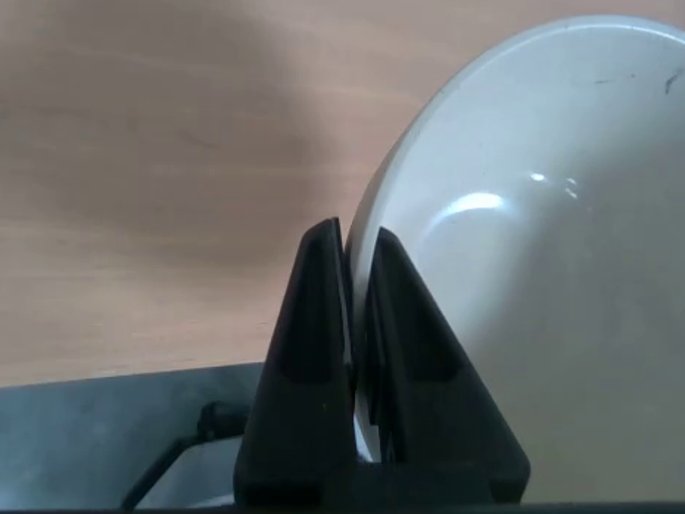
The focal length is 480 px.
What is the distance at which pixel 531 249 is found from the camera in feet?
0.547

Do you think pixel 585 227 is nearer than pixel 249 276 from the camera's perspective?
Yes

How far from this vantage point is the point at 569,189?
16.4 centimetres

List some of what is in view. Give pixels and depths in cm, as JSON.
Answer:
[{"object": "big bowl", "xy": [581, 255], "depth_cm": 16.6}]

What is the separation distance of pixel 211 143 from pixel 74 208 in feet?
0.225

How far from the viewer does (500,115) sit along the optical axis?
140 mm

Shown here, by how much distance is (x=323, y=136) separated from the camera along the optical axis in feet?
0.844

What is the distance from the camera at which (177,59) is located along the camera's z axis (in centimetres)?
22.6

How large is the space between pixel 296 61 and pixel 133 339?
0.168 m

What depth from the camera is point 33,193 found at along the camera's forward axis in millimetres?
184

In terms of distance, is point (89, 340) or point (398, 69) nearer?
point (89, 340)

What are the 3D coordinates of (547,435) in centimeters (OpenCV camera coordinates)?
(6.3, 5.5, 15.0)

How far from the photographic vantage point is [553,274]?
6.56 inches

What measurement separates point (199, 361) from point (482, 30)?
0.970 ft

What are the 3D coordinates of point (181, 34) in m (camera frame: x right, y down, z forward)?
(-0.079, -0.110, 0.230)

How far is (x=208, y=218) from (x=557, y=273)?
146 mm

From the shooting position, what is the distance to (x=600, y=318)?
16.3 centimetres
